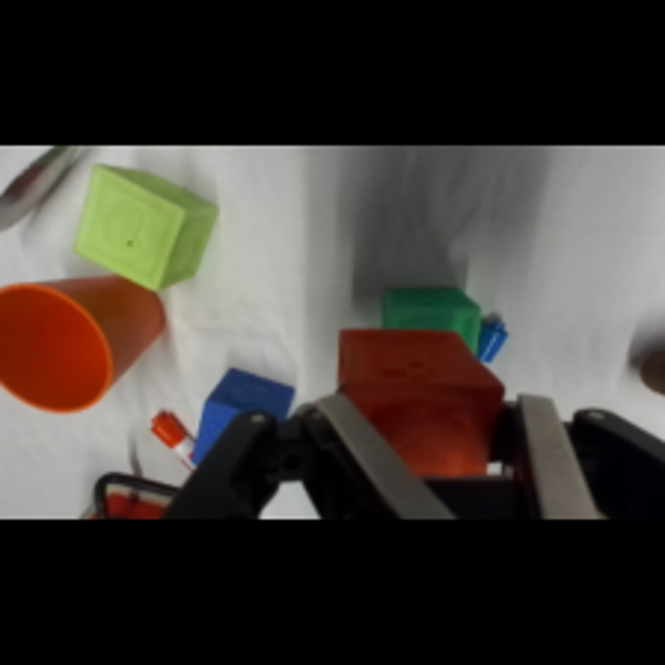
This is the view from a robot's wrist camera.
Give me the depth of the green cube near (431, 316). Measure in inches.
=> about 8.2 in
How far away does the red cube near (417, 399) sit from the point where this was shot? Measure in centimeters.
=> about 12.1 cm
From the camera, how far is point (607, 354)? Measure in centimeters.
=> about 25.9 cm
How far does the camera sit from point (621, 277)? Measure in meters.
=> about 0.242 m
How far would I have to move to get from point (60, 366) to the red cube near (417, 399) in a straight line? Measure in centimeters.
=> about 23.8 cm
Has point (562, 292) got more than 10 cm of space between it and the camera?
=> yes
